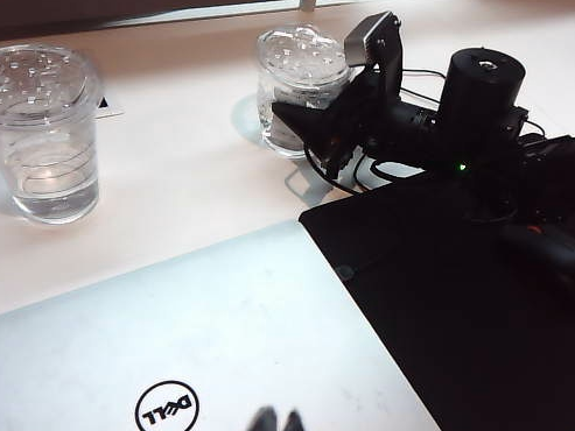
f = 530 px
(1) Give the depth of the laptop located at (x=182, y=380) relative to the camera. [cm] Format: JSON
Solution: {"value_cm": 37.4}
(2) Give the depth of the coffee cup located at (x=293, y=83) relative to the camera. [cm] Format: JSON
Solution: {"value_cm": 48.2}
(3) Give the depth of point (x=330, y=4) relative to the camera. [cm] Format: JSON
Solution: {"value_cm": 79.8}
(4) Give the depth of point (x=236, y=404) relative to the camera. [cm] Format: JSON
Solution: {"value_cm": 36.7}
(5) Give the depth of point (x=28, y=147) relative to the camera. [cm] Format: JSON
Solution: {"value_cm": 39.5}
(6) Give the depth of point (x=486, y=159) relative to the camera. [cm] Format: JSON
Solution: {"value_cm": 45.1}
